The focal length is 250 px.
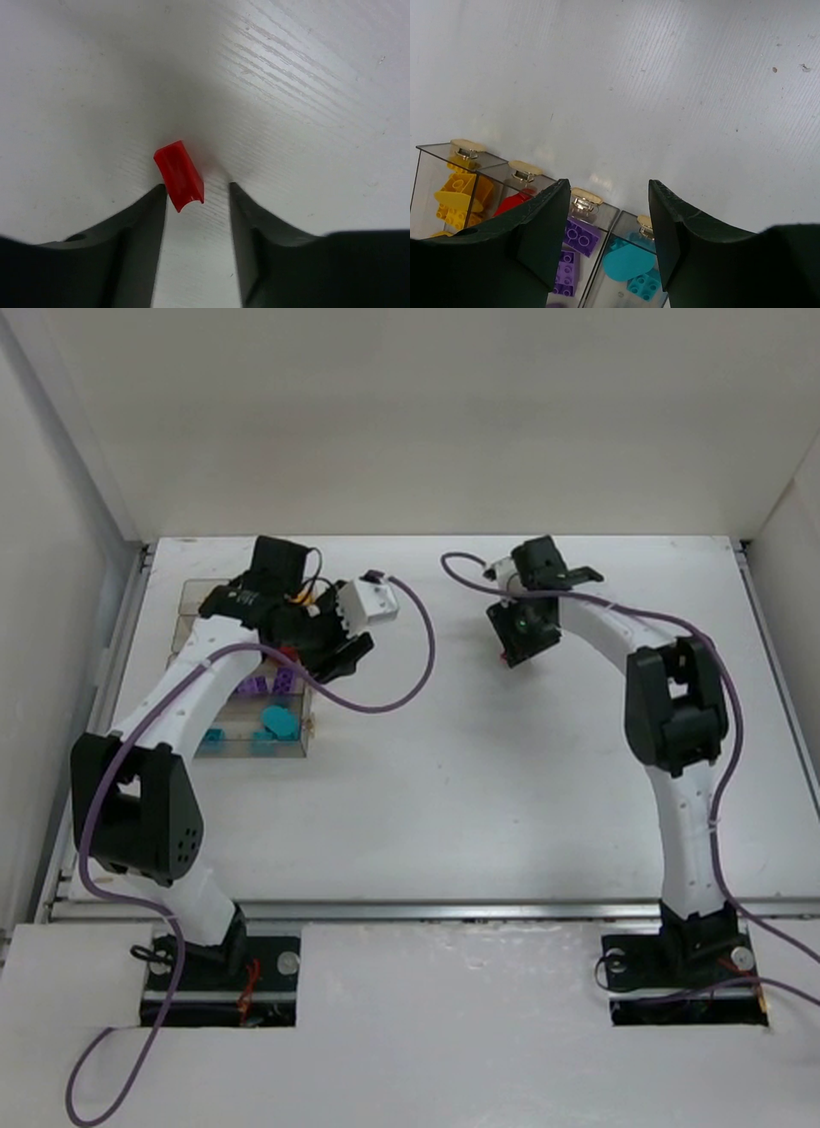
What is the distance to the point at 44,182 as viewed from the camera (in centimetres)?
15.1

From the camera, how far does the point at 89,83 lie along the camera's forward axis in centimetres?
12.8

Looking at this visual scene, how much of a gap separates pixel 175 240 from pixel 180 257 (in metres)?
0.015

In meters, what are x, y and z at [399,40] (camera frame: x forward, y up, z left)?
(0.121, 0.055, -0.093)

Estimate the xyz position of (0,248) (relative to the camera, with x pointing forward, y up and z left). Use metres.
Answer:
(0.036, -0.013, 0.029)

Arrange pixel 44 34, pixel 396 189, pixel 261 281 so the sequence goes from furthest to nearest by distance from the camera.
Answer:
pixel 396 189, pixel 44 34, pixel 261 281

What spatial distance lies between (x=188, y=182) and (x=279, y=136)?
0.185 ft

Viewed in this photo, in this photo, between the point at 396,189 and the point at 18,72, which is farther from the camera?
the point at 396,189

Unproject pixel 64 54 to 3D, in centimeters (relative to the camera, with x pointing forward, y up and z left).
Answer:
(12.2, 4.9, 6.9)

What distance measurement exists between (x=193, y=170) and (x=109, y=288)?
8.6 centimetres

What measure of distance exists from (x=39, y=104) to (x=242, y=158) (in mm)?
114

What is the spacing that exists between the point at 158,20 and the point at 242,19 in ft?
0.130

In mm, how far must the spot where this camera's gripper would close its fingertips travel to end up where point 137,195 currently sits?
38

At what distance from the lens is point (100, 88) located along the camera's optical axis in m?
0.129

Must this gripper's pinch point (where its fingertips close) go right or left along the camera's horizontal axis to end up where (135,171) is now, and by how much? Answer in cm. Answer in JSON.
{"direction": "left", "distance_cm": 3.6}

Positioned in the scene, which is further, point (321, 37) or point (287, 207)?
point (287, 207)

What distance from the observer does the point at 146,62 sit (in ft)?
0.407

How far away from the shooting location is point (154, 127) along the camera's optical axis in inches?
5.43

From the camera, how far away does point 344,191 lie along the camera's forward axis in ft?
0.512

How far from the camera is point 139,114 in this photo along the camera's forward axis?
0.135 meters

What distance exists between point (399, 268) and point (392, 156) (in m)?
0.144

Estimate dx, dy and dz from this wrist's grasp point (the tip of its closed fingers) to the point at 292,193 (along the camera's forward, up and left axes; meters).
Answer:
(0.007, -0.004, -0.058)

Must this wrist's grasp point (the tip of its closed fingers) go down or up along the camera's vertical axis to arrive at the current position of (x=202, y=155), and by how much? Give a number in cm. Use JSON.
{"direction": "up", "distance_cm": 1.9}

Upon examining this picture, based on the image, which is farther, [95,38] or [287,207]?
[287,207]

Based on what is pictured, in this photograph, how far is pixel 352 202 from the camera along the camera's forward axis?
0.524ft

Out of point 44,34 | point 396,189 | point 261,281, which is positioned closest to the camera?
point 261,281

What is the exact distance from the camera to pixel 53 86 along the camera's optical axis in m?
0.128
